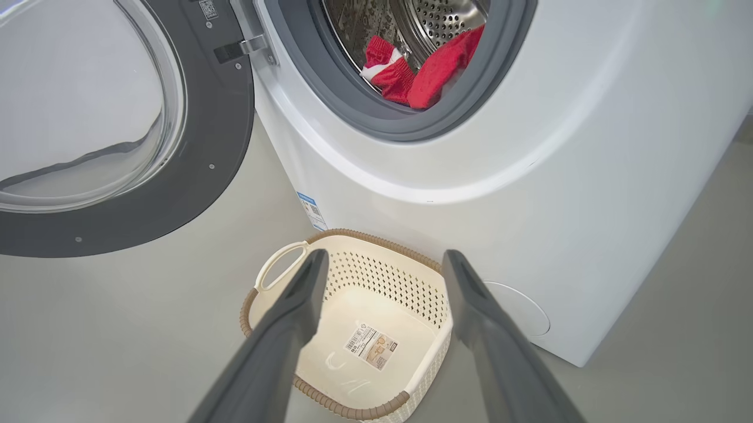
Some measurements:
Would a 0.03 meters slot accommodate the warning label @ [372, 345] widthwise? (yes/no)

No

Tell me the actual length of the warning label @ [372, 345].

0.073 meters

